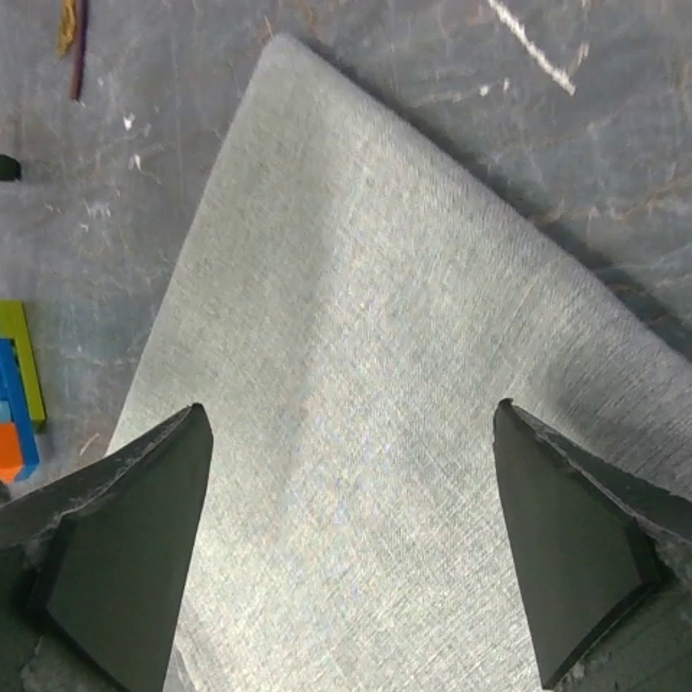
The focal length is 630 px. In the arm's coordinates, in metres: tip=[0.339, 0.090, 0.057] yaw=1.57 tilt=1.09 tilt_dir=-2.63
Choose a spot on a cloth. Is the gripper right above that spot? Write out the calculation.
Cloth: at (375, 306)
Going straight down, the gripper lands at: (469, 404)
Offset right in the image ≈ -0.037 m
Offset up in the image ≈ 0.031 m
Image right, in the arm's axes = (cos(yaw), sin(yaw)) = (cos(1.57), sin(1.57)) = (0.001, 1.000)
Image up, in the arm's axes = (-sin(yaw), cos(yaw)) = (-1.000, 0.001)
Move = offset right * image right + offset up * image up = -0.037 * (0.001, 1.000) + 0.031 * (-1.000, 0.001) = (-0.031, -0.037) m
Goal = tip + move = (0.339, 0.090) + (-0.031, -0.037) = (0.308, 0.053) m
Length of the move = sqrt((-0.031)^2 + (-0.037)^2) = 0.048 m
Lined up (within 0.02 m)? 0.048 >= 0.02, so no
